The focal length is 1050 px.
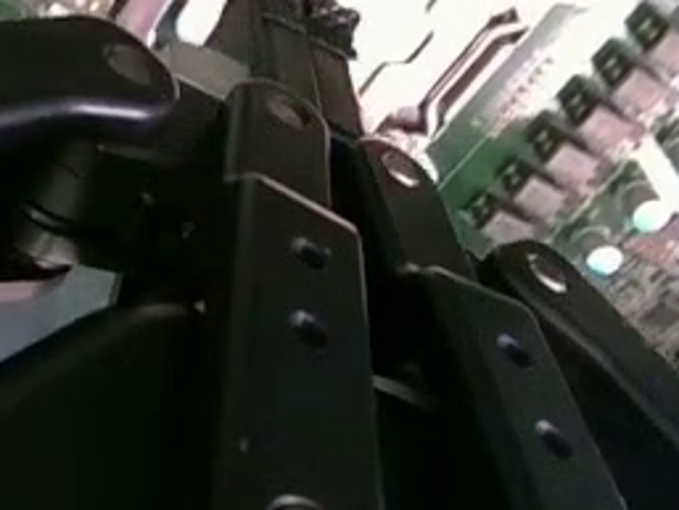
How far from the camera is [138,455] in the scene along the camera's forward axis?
0.074 meters

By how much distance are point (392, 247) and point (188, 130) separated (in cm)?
2.6

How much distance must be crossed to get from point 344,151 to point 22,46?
0.134 feet

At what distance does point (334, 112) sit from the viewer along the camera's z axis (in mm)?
131

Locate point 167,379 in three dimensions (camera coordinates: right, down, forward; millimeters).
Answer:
(-13, 9, 82)

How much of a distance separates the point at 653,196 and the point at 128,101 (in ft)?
0.510

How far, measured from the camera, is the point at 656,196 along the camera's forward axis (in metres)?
0.233

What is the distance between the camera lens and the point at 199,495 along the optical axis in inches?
2.61

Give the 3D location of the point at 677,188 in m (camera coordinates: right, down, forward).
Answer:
(0.072, -0.015, 0.237)

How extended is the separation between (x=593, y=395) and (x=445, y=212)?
2.6cm

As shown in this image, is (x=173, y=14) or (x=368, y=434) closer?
(x=368, y=434)

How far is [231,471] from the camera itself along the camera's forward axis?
2.65 inches

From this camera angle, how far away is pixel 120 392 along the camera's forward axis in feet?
0.256

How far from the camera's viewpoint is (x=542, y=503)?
80 millimetres

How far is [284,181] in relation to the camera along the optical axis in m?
0.105

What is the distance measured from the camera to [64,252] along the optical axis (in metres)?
0.107

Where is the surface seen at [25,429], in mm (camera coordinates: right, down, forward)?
(-21, 12, 71)

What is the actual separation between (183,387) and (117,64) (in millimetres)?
42
